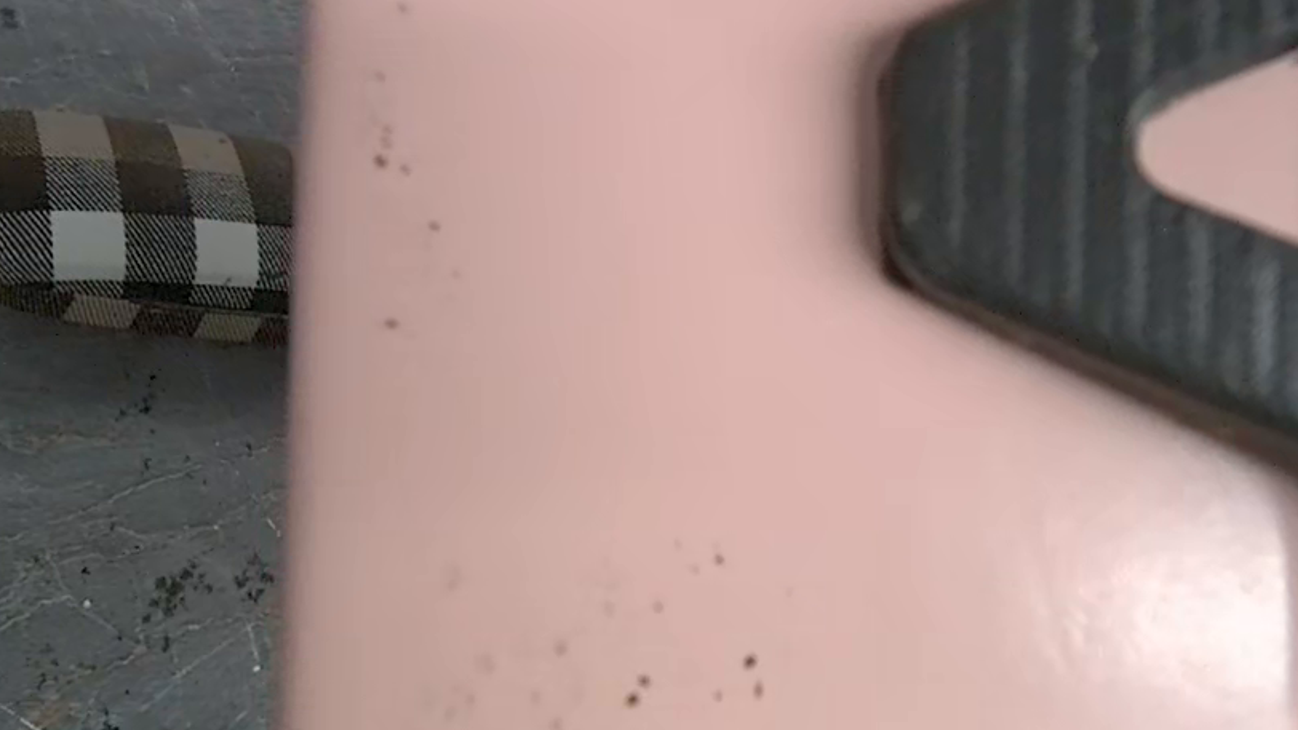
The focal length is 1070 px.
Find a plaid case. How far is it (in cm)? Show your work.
Position in the image: (109, 222)
Edge pixels: (98, 325), (122, 118)
Size in the image = √((122 − 98)² + (325 − 118)²) = 208 px
Actual size ≈ 5.6 cm
Depth = focal length × actual size / size in the image = 1070 × 5.6 / 208 = 28.8 cm
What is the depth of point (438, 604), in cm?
6.8
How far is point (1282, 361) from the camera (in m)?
0.06
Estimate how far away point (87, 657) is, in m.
0.26
